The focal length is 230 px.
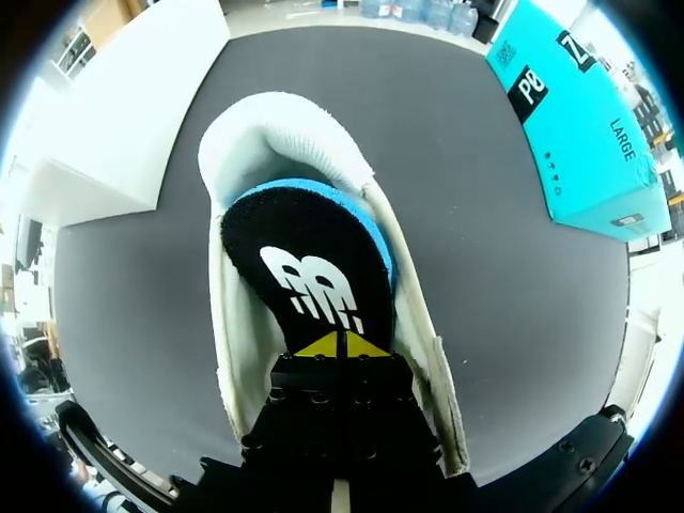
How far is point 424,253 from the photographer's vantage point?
6.33 inches

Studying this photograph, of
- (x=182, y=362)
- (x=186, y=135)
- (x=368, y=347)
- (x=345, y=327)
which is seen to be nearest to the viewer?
(x=368, y=347)

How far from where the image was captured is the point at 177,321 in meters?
0.150

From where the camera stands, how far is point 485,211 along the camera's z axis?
0.167m

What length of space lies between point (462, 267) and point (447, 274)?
15mm

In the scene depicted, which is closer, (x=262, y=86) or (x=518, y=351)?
(x=518, y=351)

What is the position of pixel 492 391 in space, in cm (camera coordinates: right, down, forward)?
(13.6, 12.8, 14.5)

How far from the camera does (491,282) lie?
158 mm

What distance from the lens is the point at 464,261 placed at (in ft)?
0.526

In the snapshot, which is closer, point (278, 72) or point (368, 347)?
point (368, 347)

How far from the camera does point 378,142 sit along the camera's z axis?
0.569 feet

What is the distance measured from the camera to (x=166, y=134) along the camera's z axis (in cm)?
15.4

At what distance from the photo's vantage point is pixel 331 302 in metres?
0.098

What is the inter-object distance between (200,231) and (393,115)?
19.8 centimetres

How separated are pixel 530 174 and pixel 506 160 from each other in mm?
39

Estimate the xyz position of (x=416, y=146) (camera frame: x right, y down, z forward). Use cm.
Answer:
(6.2, -9.1, 17.4)

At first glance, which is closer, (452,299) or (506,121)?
(452,299)

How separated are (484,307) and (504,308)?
0.081ft

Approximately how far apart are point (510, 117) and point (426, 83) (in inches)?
4.58

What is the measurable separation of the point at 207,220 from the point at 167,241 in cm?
5.0

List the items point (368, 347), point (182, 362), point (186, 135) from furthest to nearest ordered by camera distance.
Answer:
point (186, 135), point (182, 362), point (368, 347)

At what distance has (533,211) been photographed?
169 mm

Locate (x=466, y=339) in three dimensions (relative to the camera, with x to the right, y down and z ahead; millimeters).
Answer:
(98, 69, 152)
